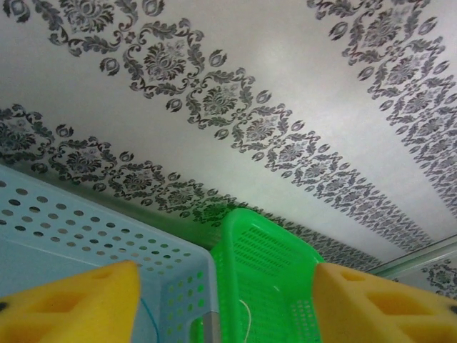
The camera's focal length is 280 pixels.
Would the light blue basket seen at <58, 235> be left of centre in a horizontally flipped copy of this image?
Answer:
no
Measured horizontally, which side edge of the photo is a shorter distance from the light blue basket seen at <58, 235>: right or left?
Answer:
left
